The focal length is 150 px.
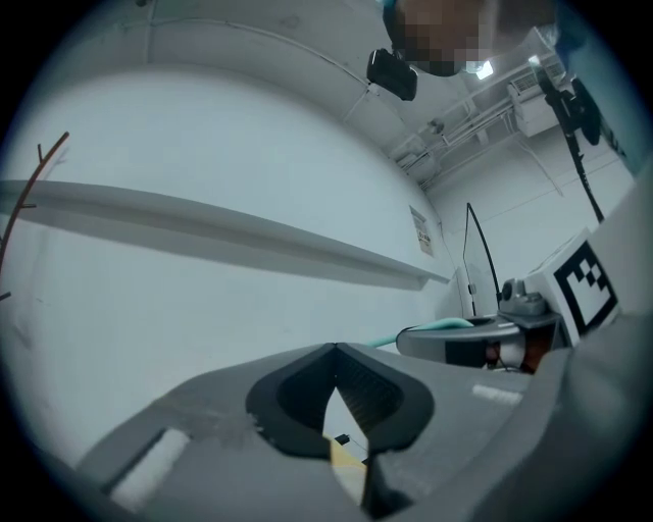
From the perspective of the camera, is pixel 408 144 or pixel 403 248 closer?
pixel 403 248

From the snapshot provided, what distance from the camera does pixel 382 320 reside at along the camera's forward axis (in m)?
0.94

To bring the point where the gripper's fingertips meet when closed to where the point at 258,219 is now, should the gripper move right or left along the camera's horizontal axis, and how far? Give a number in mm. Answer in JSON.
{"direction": "left", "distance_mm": 279}

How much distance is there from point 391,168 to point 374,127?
535 millimetres

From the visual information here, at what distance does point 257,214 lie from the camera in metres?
0.54

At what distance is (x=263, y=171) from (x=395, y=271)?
1130 mm

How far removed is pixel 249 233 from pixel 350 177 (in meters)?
0.77

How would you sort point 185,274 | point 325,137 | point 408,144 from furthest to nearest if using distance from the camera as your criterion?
point 408,144
point 325,137
point 185,274

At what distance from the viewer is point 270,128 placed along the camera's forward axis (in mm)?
727

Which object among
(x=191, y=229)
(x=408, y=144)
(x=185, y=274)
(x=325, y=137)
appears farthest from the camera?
(x=408, y=144)

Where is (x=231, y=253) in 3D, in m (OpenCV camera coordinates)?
(-0.410, -0.042, 0.583)

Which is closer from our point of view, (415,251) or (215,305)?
(215,305)

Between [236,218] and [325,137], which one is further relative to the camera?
[325,137]

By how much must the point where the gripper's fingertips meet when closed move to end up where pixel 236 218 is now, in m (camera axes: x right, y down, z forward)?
(-0.369, -0.227, 0.425)

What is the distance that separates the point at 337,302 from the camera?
2.625ft

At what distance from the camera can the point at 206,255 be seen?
523 mm

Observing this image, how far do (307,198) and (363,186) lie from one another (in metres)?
0.56

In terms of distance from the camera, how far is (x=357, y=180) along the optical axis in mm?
1027

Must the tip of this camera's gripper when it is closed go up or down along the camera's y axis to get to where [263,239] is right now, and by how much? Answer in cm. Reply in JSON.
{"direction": "up", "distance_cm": 16.6}

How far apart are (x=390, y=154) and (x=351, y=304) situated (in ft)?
6.35

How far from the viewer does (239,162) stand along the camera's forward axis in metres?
0.55

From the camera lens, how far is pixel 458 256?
161.0 cm

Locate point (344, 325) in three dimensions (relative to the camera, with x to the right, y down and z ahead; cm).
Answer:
(8.1, 33.1, 77.8)

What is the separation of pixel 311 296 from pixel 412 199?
167.2 centimetres

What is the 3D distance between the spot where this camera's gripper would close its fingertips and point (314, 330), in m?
0.64

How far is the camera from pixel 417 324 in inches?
45.99

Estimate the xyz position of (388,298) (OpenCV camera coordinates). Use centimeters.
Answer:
(42.1, 24.9, 104.1)
